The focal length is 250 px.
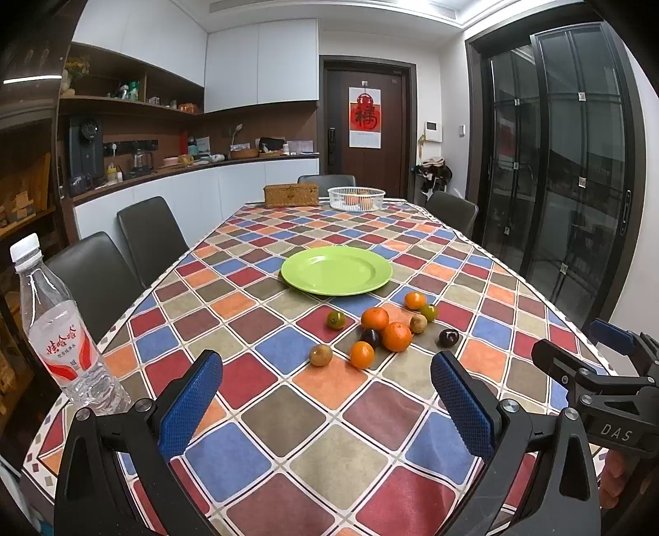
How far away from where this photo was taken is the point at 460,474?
15.8cm

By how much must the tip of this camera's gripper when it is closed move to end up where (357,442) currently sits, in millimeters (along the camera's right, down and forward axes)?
(29, 119, 74)

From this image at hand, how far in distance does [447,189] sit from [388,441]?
8.052 feet

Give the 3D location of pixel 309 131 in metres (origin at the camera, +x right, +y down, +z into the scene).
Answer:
(-0.158, -1.387, 2.069)

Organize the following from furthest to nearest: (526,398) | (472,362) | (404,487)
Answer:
(472,362) → (526,398) → (404,487)

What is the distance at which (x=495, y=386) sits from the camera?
9.63 inches

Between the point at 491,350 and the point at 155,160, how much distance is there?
7.389 feet

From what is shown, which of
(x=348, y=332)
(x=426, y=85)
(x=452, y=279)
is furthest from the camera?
(x=426, y=85)

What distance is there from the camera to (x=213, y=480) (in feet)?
0.52

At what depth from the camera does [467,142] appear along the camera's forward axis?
1.67 meters

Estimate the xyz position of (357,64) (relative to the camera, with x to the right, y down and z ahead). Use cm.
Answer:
(30.9, -216.0, 184.8)

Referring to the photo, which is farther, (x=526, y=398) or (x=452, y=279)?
(x=452, y=279)

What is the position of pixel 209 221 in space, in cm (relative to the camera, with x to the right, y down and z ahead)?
(-92.7, -46.6, 180.7)

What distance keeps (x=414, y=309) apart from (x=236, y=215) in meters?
0.90

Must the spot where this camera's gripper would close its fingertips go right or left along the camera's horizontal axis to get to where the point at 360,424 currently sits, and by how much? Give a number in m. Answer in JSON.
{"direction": "right", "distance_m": 0.034}

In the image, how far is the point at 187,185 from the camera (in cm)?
142.1

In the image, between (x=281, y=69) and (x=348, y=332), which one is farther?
(x=281, y=69)

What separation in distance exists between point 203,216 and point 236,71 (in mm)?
1321

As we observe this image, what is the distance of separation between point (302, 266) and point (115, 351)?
1.315ft

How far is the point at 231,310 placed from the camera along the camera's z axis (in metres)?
0.40

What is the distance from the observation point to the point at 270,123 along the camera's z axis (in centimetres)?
200.2

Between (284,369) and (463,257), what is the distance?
547 mm

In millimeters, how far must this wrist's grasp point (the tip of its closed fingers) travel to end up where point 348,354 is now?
196

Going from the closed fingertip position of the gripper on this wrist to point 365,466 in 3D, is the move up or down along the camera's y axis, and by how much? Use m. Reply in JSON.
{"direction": "down", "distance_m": 0.131}

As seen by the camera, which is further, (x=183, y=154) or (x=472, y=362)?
(x=183, y=154)

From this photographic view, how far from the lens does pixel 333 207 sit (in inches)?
42.58

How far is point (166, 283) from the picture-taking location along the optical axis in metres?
0.49
